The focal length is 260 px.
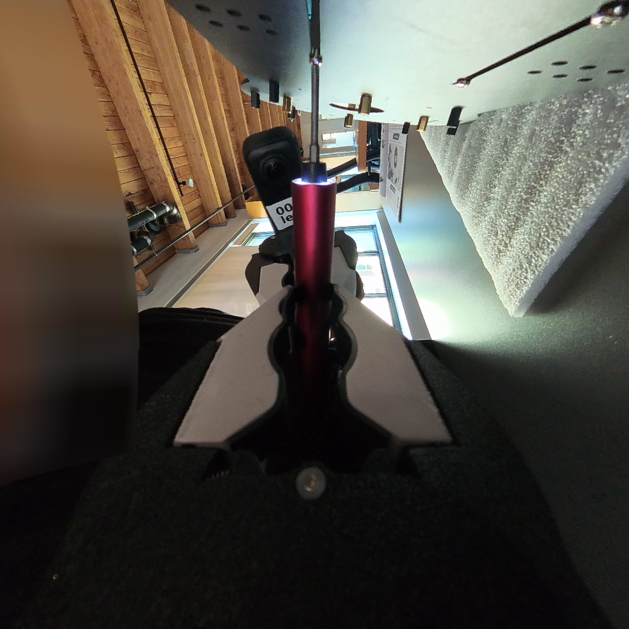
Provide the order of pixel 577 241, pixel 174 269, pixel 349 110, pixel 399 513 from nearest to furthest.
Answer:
pixel 399 513 < pixel 577 241 < pixel 349 110 < pixel 174 269

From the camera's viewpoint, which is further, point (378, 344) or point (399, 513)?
point (378, 344)

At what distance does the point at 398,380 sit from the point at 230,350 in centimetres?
5.5

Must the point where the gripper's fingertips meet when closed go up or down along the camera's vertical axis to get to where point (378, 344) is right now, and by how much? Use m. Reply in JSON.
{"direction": "down", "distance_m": 0.026}

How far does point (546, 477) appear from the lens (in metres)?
0.119

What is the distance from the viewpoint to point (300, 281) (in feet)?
0.436

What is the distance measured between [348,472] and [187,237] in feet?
14.424

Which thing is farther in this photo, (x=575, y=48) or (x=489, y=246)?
(x=489, y=246)

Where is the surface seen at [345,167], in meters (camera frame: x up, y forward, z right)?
(1.379, 2.483, 0.288)

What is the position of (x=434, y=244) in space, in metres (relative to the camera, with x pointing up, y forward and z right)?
(0.074, 0.280, 0.127)

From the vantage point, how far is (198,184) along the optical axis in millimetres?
4615

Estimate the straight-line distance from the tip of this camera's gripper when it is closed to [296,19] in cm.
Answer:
10.4

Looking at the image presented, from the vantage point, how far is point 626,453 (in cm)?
8.4

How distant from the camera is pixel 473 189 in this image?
0.589 feet

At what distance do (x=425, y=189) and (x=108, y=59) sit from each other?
4.217 metres

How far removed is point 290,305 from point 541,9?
0.350 feet

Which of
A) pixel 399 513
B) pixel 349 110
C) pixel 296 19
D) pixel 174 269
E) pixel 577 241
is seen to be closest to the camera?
pixel 399 513

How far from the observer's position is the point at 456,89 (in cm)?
10.5

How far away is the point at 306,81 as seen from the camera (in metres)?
0.110

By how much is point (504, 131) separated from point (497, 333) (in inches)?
4.39

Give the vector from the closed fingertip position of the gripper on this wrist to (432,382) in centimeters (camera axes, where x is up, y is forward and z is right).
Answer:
(-3.5, -7.4, 3.6)

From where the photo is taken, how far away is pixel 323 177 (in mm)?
109

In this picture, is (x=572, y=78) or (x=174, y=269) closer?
(x=572, y=78)

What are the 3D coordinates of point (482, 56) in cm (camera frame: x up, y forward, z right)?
(7.4, 7.5, 4.8)

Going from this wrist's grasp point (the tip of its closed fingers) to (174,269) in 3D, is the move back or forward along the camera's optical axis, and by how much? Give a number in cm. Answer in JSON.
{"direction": "forward", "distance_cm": 341.1}

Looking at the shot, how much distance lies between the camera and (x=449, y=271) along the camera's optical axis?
0.772ft

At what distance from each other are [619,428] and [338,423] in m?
0.093
